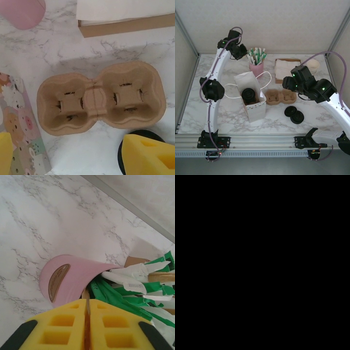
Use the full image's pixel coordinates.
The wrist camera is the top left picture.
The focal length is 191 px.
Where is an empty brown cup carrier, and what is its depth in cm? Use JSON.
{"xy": [100, 97], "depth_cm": 31.7}
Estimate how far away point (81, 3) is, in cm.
39.1
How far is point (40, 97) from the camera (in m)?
0.352
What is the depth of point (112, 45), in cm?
41.0
